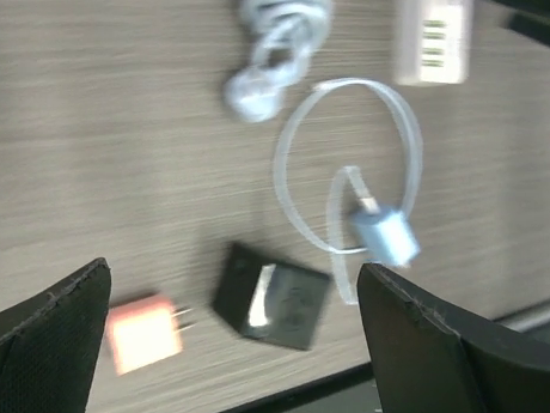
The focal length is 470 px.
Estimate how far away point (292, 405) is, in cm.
41.4
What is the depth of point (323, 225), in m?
0.398
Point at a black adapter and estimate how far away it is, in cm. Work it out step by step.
Position in the image: (272, 298)
Edges: (218, 281), (321, 317)
Size in the image = sqrt((321 - 218)^2 + (317 - 281)^2) = 109 px
Physical size ≈ 8.0 cm
Distance = focal length * physical size / size in the image = 470 * 8.0 / 109 = 34.5 cm
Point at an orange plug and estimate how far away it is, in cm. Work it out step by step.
Position in the image: (142, 334)
Edges: (133, 300), (153, 363)
Size in the image = sqrt((153 - 133)^2 + (363 - 300)^2) = 66 px
Physical size ≈ 4.5 cm
Distance = focal length * physical size / size in the image = 470 * 4.5 / 66 = 32.0 cm
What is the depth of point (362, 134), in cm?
40.3
